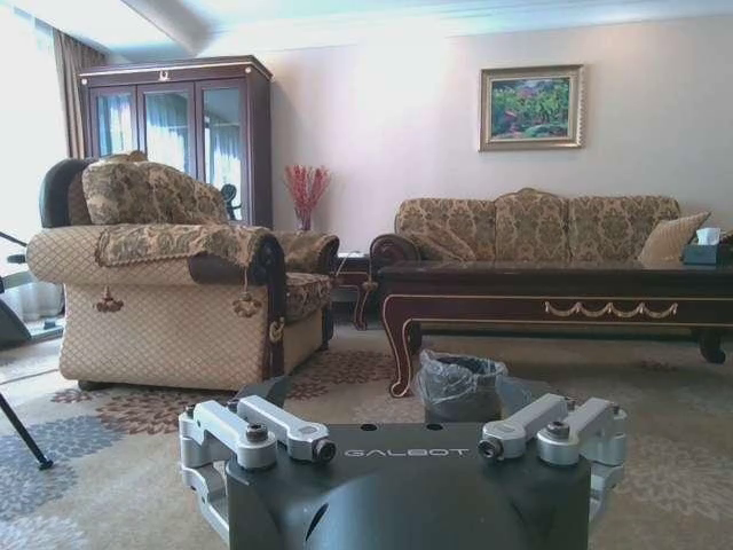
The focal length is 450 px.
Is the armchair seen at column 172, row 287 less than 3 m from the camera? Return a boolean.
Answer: True
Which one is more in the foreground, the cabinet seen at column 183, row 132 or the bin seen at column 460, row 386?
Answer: The bin.
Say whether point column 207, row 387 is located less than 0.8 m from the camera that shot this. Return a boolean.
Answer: False
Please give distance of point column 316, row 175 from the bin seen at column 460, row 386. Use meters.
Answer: 2.96 m.
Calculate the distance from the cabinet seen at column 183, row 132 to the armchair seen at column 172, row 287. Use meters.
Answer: 2.43 m.
